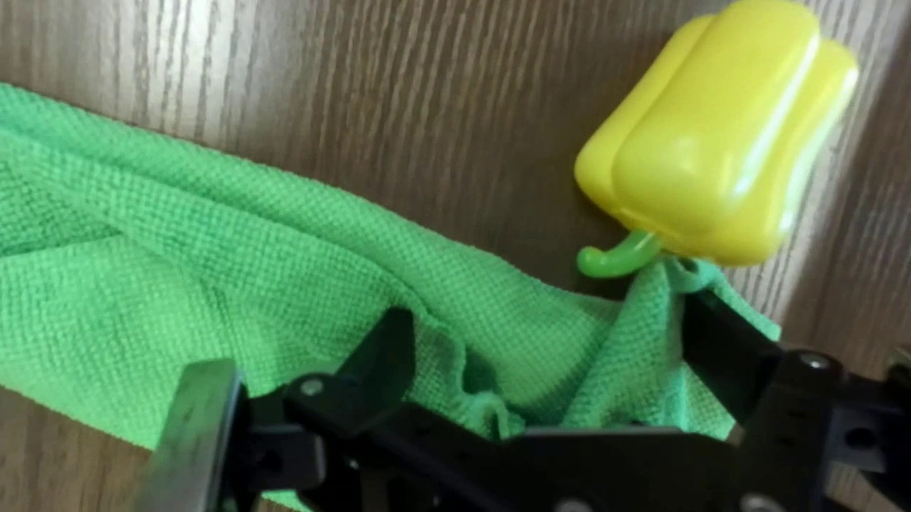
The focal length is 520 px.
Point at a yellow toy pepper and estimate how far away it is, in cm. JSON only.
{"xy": [694, 164], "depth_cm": 12.6}
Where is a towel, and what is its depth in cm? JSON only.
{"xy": [188, 257], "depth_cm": 13.3}
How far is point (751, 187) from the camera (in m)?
0.127
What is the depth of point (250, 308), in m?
0.140
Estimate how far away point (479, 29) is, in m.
0.143
